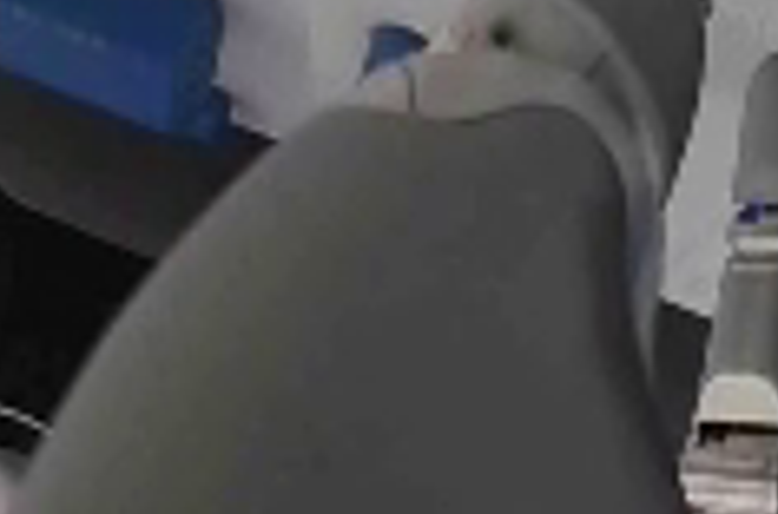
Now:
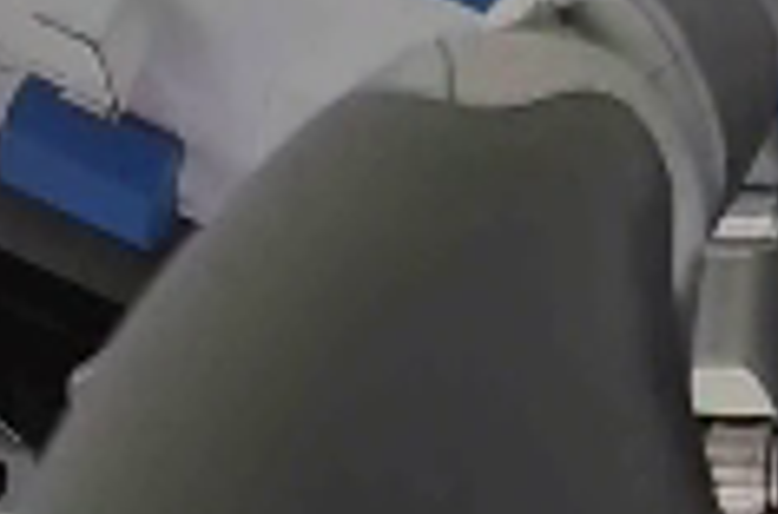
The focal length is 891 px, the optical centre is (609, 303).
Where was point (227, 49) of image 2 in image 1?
out of view
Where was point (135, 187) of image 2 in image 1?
[152, 54]
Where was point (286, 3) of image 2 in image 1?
out of view
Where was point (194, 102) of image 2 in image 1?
out of view
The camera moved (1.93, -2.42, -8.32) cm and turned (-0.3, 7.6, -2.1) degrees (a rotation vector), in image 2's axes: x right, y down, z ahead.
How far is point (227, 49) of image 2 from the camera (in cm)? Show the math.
In image 1: out of view, so can't triangulate
Estimated depth ≈ 21.7 cm
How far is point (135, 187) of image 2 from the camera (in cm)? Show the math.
In image 1: (152, 54)
Lens distortion: too large to triangulate
Estimated depth ≈ 26.2 cm
